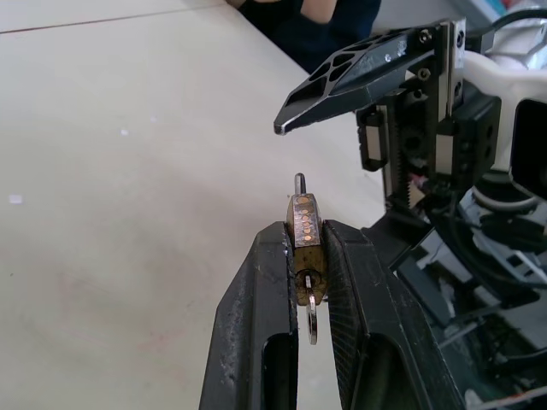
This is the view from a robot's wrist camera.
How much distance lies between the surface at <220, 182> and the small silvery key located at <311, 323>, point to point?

approx. 19.0cm

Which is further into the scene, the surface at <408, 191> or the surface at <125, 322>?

the surface at <408, 191>

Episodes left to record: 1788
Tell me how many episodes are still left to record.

1788 episodes

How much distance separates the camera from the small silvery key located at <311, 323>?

approx. 9.1cm

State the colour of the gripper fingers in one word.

black

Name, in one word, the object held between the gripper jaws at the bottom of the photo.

padlock

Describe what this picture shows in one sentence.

A black robotic gripper holds a small brass padlock with a key in it above a pale tabletop, with another robot gripper nearby on the right.

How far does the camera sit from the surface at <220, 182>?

approx. 26.7cm

